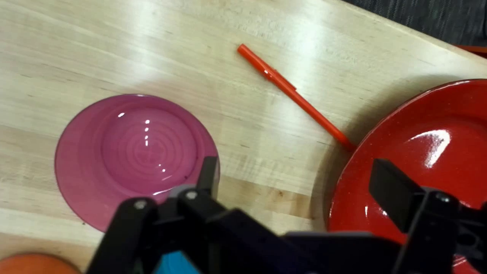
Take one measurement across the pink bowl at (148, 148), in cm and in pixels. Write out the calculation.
Real size ≈ 13.4 cm
Edges: (58, 188), (195, 117)
Size in pixels = √((195 - 58)² + (188 - 117)²) = 154 px
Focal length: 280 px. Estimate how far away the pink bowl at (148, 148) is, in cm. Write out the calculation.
Distance from the camera = focal length · real size / size in pixels = 280 · 13.4 / 154 = 24.4 cm
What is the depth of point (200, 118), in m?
0.252
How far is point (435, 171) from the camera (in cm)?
29.5
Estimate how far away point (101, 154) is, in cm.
24.6
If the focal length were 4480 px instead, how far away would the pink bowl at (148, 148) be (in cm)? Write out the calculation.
Distance from the camera = focal length · real size / size in pixels = 4480 · 13.4 / 154 = 389.8 cm
